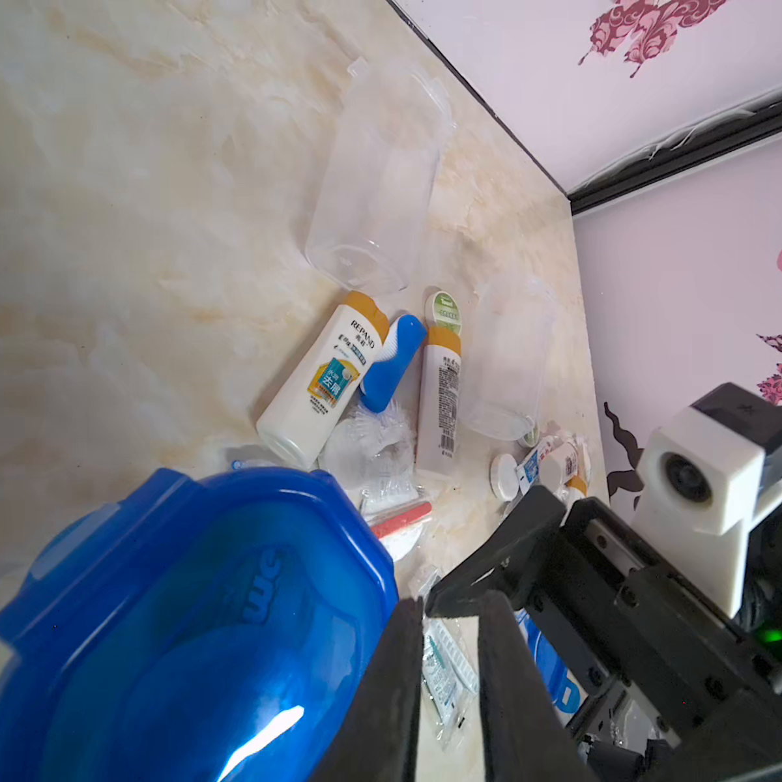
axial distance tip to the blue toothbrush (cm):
25
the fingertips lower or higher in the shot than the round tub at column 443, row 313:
lower
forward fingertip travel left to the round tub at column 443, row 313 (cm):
33
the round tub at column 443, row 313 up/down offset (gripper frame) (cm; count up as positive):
-5
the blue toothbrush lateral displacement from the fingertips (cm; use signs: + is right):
-4
